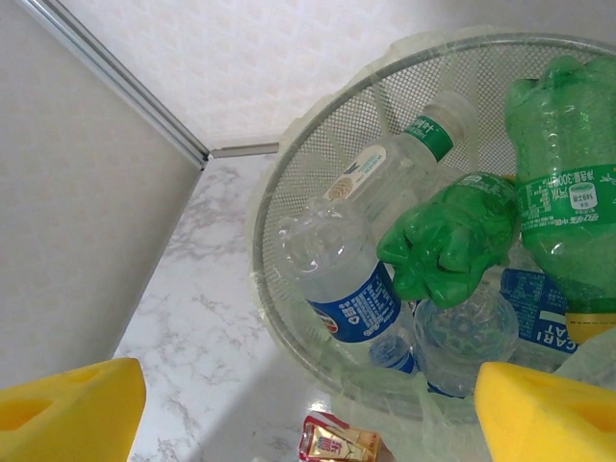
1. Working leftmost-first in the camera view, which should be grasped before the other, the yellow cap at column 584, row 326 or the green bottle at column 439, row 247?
The green bottle.
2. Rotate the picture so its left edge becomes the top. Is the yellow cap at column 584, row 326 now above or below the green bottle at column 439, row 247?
Below.
